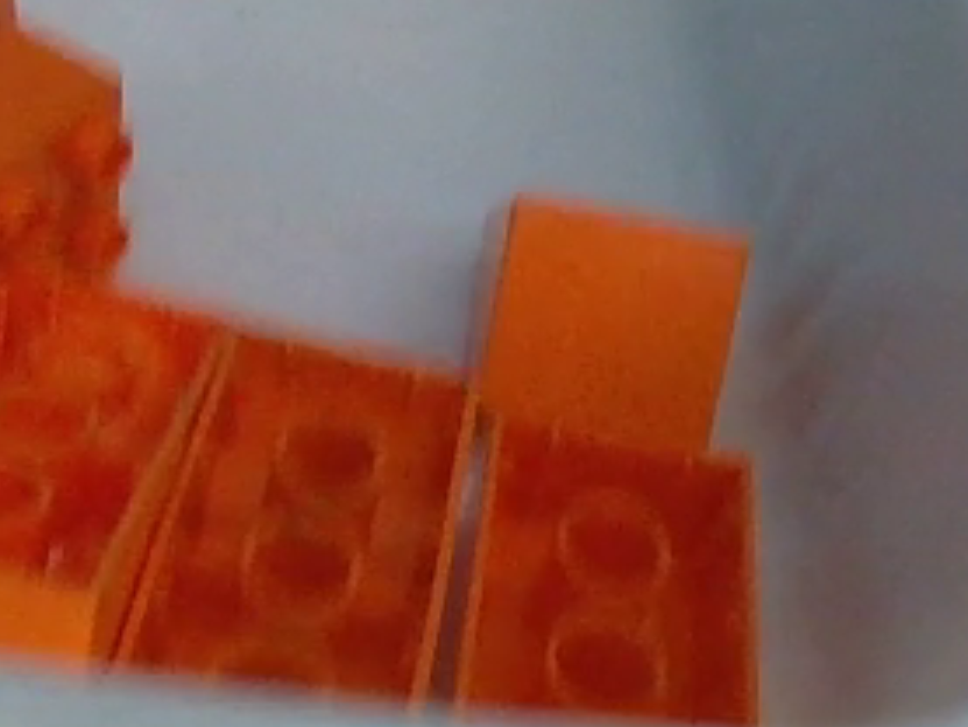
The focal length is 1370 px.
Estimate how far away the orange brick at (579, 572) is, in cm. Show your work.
Real size ≈ 3.1 cm
Edges: (473, 566), (752, 584)
Size in the image = sqrt((752 - 473)^2 + (584 - 566)^2) = 280 px
Distance = focal length * real size / size in the image = 1370 * 3.1 / 280 = 15.2 cm
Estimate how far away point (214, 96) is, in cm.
23.7
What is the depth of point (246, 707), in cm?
9.8
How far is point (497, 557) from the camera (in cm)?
15.7
